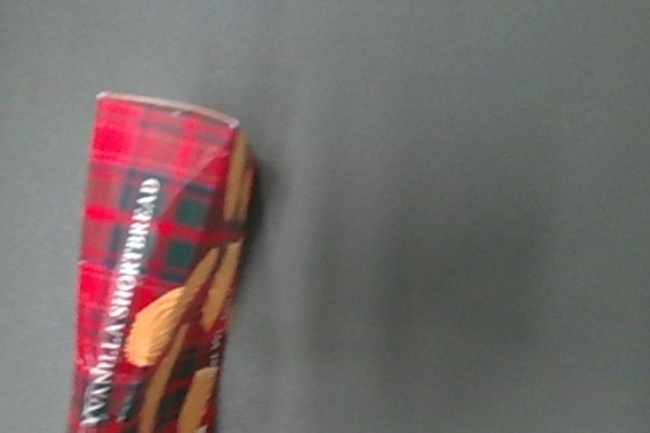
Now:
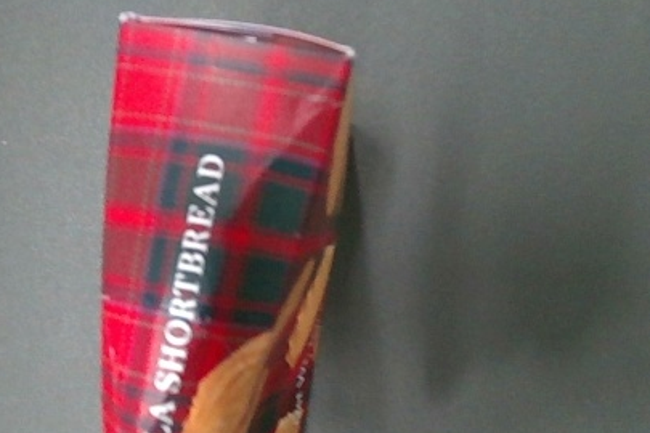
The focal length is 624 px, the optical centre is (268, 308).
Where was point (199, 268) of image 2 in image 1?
[140, 245]
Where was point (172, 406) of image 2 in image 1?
[120, 326]
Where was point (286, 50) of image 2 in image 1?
[197, 120]
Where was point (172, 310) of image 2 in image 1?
[121, 270]
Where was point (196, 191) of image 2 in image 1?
[139, 201]
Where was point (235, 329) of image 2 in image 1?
[160, 283]
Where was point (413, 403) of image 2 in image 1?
[300, 366]
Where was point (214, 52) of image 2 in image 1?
[154, 118]
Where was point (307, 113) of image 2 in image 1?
[208, 157]
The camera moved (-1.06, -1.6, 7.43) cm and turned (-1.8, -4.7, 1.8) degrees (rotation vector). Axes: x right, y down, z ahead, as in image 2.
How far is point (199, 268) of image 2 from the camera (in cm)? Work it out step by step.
Match in image 1: (140, 245)
Lens distortion: small
Without the rotation = (140, 245) rotated by (1.8, 4.7, -1.8) degrees = (190, 229)
Parallax in y = 229 − 268 = -39 px
Pixels from centre = 229 − 308 = -79 px
Depth = (focal length × move down − pixels from centre × move ahead) ÷ parallax = (624 × (-1.6) − (-79) × 7.43) ÷ (-39) = (-998.4 − (-586.97)) ÷ (-39) = -411.43 ÷ (-39) = 10.5 cm
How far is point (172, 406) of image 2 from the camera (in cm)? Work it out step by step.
Match in image 1: (120, 326)
Lens distortion: small
Without the rotation = (120, 326) rotated by (1.8, 4.7, -1.8) degrees = (174, 310)
Parallax in y = 310 − 406 = -96 px
Pixels from centre = 310 − 308 = 2 px
Depth = (focal length × move down − pixels from centre × move ahead) ÷ parallax = (624 × (-1.6) − 2 × 7.43) ÷ (-96) = (-998.4 − 14.86) ÷ (-96) = -1013.26 ÷ (-96) = 10.6 cm
